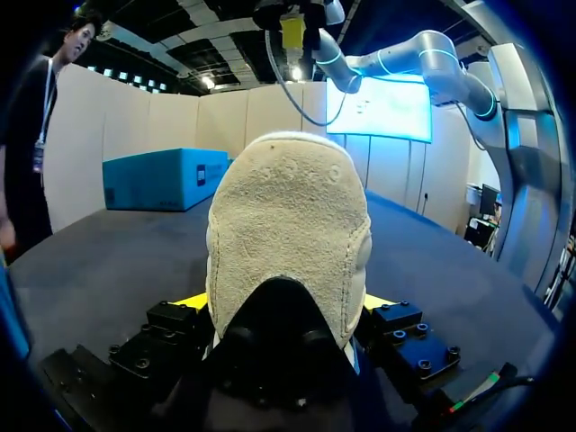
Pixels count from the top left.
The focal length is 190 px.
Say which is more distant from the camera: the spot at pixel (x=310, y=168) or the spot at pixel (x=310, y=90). spot at pixel (x=310, y=90)
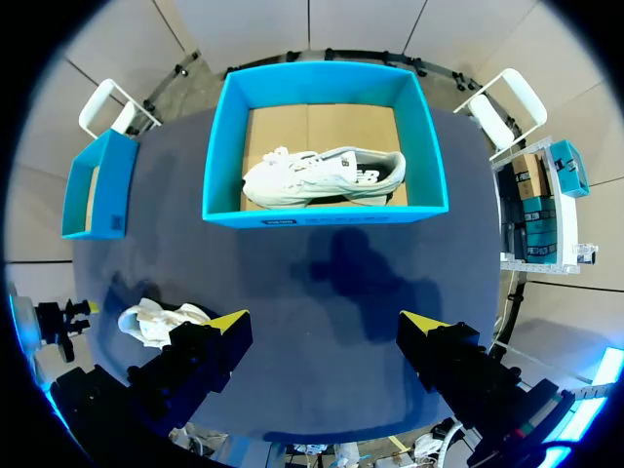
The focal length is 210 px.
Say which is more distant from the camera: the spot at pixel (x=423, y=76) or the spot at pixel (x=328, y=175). spot at pixel (x=423, y=76)
